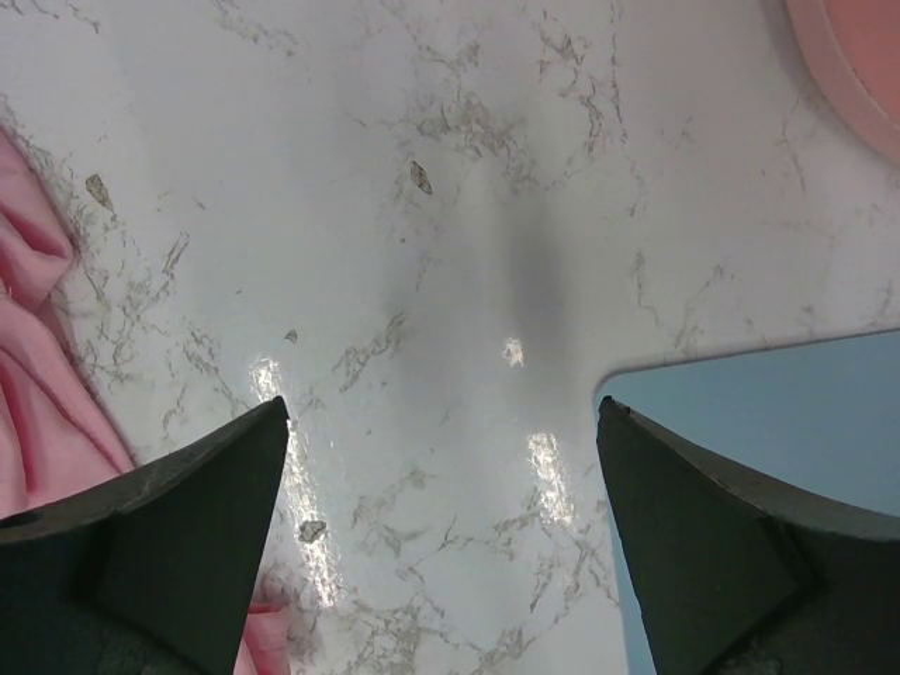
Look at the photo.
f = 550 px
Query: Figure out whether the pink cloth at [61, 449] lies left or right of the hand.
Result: Pretty sure it's left.
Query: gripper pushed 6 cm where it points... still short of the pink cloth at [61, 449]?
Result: No.
